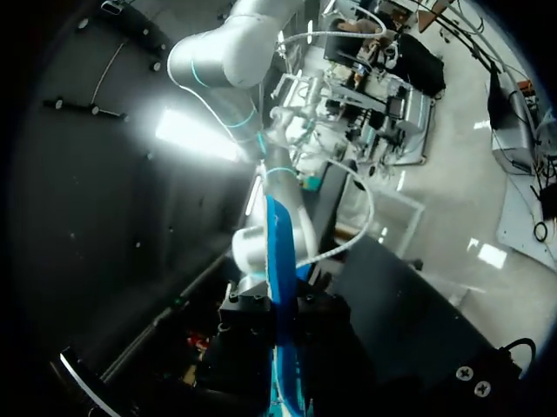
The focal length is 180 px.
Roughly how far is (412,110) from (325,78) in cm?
87.8

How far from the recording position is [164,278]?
3.438 metres

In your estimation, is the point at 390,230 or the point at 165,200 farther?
the point at 165,200

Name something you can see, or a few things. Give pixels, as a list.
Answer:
- insole (278, 279)

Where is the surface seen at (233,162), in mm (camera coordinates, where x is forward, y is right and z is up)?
(4691, -1326, 1358)

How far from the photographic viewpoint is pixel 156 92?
1.658 m

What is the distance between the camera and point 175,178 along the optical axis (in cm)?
296.9

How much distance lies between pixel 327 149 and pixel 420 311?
4.678 m

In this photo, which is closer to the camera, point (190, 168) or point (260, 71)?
point (260, 71)

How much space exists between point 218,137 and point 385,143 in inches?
102.00

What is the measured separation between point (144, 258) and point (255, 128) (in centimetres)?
368.1

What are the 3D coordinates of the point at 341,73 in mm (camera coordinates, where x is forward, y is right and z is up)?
(3438, 1457, 3502)

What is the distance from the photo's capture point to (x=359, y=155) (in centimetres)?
313.2

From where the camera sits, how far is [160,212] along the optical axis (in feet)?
9.531

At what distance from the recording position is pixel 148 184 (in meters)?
2.382

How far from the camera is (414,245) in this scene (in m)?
1.117

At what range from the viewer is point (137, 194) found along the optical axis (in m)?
2.231

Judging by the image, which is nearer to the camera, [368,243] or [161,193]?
[368,243]
